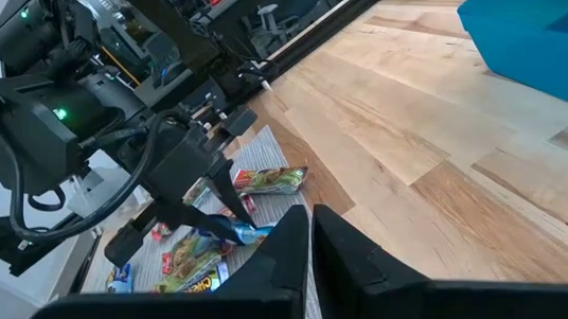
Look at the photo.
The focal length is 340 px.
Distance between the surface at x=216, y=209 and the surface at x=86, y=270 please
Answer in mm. 280 mm.
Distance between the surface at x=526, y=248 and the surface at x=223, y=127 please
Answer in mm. 239 mm.
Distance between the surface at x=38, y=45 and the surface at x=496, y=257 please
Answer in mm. 354 mm.
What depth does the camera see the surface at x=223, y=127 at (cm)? 31.5 cm.
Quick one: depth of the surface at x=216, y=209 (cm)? 43.1 cm.
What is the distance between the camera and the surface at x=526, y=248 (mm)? 200 mm.
